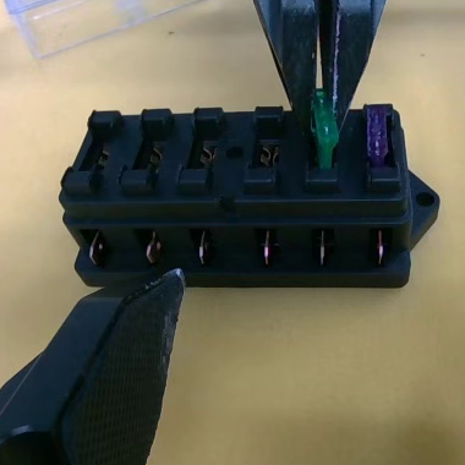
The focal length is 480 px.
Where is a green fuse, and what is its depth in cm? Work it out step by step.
Position in the image: (322, 141)
Edges: (325, 91), (325, 169)
Apparent size = 169 - 91 = 78 px
Real size ≈ 1.9 cm
Distance = focal length × real size / apparent size = 480 × 1.9 / 78 = 11.7 cm
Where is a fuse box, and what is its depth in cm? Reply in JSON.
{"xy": [241, 206], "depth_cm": 11.8}
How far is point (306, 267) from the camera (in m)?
0.12
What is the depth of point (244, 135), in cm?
13.0
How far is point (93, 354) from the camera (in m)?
0.06
